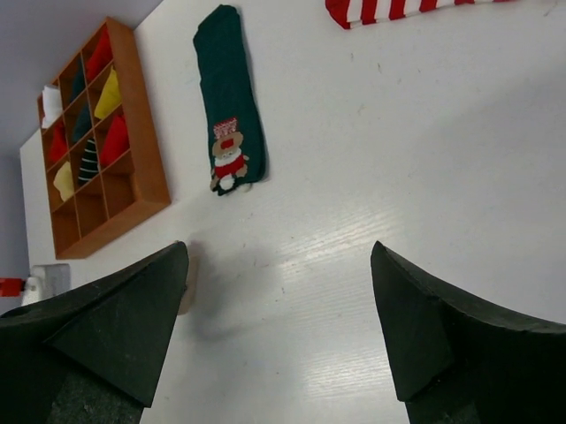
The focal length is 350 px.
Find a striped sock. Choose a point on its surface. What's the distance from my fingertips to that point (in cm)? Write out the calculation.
Where the fingertips would meet: pixel (277, 253), depth ≈ 14.9 cm
Striped sock: pixel (89, 162), depth ≈ 58.4 cm
Ahead = object depth − fingertip depth = 58.4 − 14.9 = 43.5 cm
Right of the fingertips ≈ -33.4 cm
Down from the fingertips ≈ -9.8 cm
Distance = √(ahead² + right² + down²) = √(43.5² + (-33.4)² + (-9.8)²) = 55.7 cm
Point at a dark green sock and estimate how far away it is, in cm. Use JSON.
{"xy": [236, 143], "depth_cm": 45.5}
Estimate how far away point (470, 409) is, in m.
0.070
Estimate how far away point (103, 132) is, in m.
0.577
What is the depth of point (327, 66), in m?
0.404
